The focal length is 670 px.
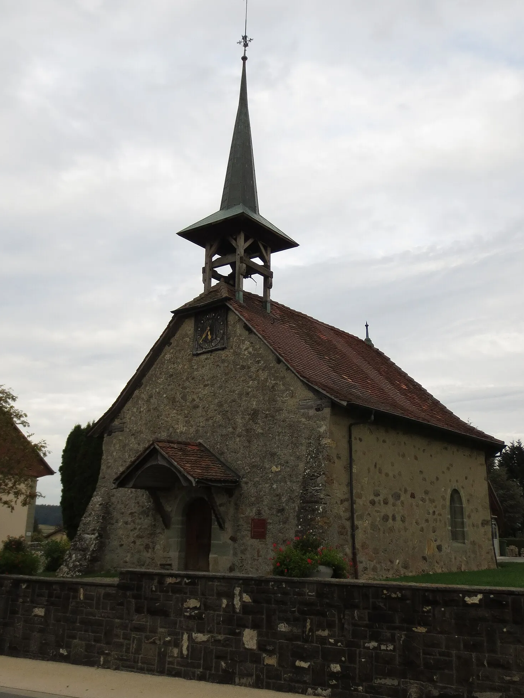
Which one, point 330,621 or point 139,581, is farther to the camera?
point 139,581

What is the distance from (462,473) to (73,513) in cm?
1620

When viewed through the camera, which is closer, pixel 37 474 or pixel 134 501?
pixel 134 501

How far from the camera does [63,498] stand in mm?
28827

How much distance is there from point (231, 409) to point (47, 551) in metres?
10.8

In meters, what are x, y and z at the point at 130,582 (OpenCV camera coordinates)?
(-2.01, 3.57, 10.26)

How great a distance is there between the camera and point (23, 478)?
22.2 m

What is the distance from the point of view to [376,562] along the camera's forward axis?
52.9 feet

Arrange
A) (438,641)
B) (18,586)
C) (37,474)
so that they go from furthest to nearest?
(37,474) > (18,586) > (438,641)

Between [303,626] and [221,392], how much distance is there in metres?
9.45

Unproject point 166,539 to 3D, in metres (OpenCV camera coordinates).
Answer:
(-2.46, 4.91, 17.24)

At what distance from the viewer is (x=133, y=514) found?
1843cm

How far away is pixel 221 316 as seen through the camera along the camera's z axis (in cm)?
1830

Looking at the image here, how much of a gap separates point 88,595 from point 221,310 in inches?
368

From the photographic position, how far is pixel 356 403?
51.3ft

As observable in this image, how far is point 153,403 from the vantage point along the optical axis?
19279mm

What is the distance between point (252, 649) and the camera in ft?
29.8

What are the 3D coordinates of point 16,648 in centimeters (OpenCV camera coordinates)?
(-412, 502, 1125)

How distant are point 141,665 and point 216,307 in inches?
409

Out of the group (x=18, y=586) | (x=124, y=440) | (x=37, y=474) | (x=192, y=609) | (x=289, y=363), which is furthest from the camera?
(x=37, y=474)

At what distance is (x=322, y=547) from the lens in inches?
537

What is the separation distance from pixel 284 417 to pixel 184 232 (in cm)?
730

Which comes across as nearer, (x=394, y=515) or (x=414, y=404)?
(x=394, y=515)
